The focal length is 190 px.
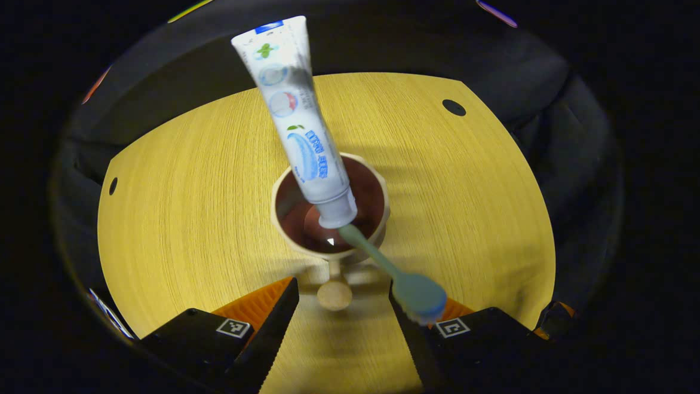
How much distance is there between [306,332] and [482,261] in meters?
0.266

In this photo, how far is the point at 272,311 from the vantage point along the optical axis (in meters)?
0.090

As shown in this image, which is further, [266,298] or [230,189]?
[230,189]

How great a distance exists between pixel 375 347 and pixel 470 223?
0.234 m

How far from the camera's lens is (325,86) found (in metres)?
0.321

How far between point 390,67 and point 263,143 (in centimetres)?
37.3

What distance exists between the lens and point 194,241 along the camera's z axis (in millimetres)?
209

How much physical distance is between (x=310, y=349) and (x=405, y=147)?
0.352m

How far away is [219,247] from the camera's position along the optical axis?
0.210 meters

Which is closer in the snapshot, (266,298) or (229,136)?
(266,298)

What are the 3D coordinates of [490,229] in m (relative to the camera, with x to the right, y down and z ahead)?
(0.217, 0.054, 0.232)

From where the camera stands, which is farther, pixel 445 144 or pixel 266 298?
pixel 445 144

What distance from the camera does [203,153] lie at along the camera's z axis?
26.4 cm

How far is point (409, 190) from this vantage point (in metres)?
0.249

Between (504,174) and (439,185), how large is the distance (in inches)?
6.62

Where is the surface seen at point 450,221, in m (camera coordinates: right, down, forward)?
(0.138, 0.037, 0.235)

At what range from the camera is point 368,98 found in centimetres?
31.1

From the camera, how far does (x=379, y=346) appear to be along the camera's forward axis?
170 mm

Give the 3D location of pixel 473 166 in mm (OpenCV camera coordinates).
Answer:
(209, -61, 272)

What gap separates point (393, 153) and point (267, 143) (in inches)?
7.66

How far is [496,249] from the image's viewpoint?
22.1 cm
